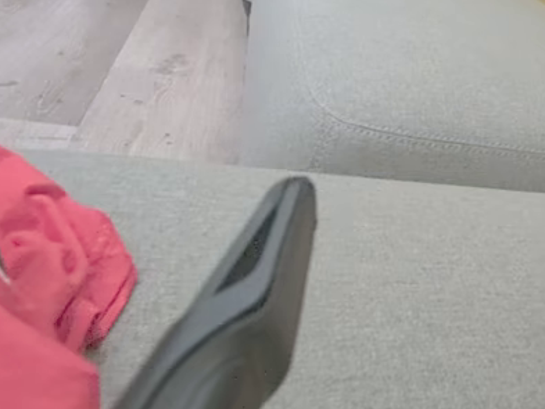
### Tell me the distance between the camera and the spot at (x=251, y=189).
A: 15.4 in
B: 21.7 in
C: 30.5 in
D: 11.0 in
A

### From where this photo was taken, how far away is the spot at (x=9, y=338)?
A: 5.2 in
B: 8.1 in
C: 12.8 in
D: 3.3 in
B

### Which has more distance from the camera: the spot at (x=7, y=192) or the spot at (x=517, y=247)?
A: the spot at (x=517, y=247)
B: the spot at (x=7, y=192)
A

